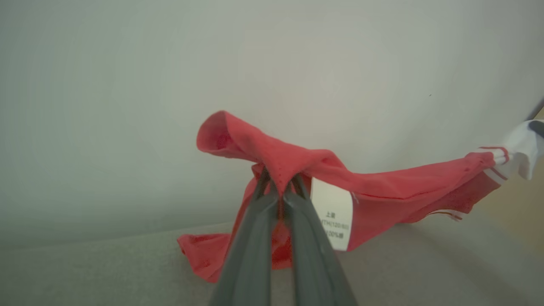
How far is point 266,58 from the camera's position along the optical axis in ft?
1.043

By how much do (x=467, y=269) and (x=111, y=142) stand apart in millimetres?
613

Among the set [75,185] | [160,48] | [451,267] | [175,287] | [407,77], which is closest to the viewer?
[175,287]

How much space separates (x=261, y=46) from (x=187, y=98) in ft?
0.439

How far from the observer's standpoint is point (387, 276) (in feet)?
0.904

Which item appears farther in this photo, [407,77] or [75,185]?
[407,77]

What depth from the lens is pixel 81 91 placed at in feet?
0.804

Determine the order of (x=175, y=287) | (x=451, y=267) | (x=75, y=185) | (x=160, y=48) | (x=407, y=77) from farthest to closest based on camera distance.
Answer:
(x=407, y=77), (x=451, y=267), (x=75, y=185), (x=160, y=48), (x=175, y=287)

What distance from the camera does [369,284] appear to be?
0.256 metres

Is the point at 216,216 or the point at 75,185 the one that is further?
the point at 216,216

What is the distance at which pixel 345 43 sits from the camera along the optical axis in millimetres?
359

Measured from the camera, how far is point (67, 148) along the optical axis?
269 millimetres

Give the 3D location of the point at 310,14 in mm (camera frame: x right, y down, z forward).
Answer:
(57, -226, 310)

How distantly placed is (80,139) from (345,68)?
44.1 cm

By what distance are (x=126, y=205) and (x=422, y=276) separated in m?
0.484

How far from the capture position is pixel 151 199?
14.17 inches

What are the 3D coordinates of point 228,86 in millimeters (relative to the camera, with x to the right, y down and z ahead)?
(-68, -116, 315)

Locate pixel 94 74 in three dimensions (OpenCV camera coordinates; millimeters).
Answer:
(-217, -107, 242)

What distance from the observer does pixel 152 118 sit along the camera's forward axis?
0.968 feet

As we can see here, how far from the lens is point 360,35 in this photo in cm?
36.3

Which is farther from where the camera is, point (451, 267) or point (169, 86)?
point (451, 267)

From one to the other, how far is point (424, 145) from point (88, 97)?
830mm

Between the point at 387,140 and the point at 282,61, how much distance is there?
0.387 metres
